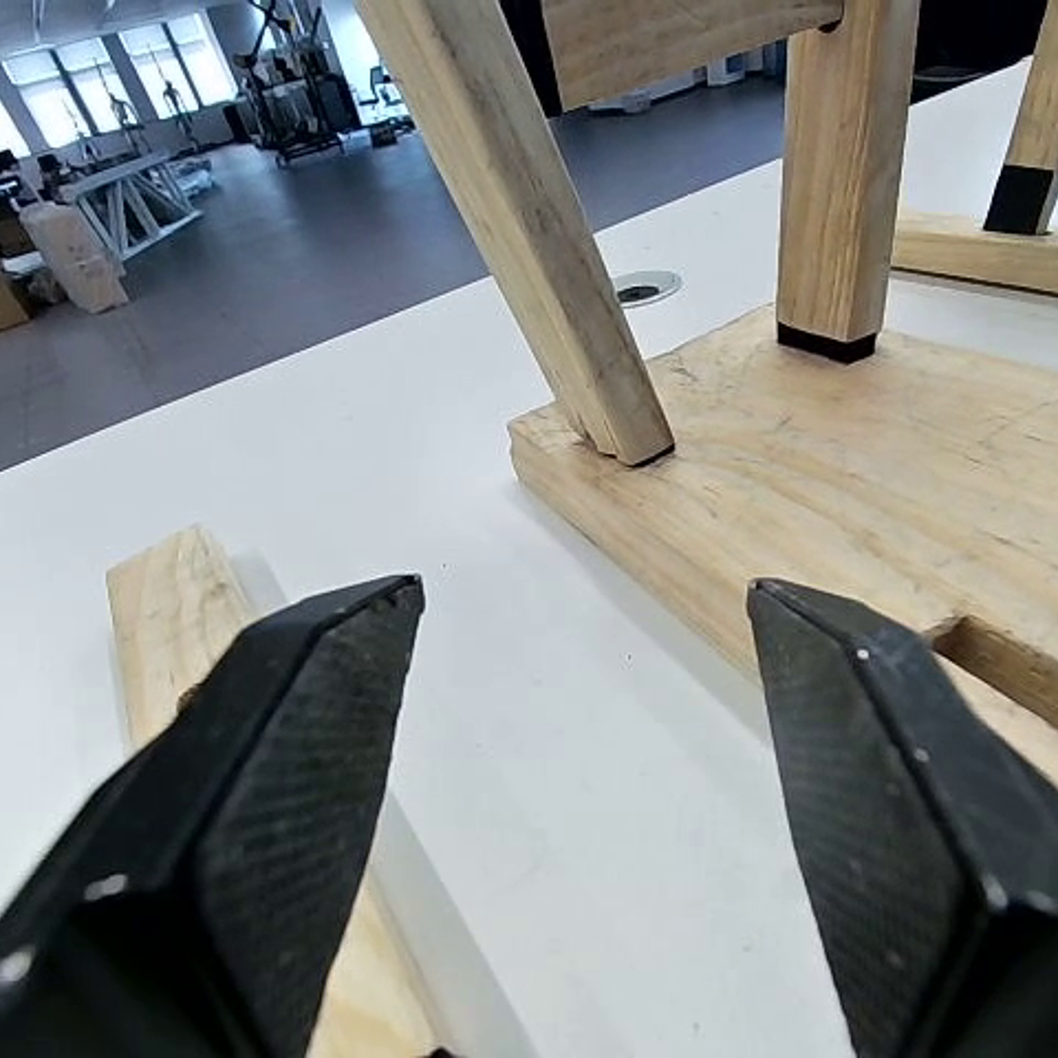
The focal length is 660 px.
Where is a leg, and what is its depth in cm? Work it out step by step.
Position in the image: (851, 76)
Edge pixels: (785, 171), (897, 182)
Apparent span = √((897 - 785)² + (182 - 171)²) = 113 px
Real span ≈ 3.5 cm
Distance = focal length × real span / apparent span = 660 × 3.5 / 113 = 20.4 cm
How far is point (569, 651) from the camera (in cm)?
18.9
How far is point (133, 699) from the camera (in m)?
0.178
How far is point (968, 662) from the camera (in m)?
0.144
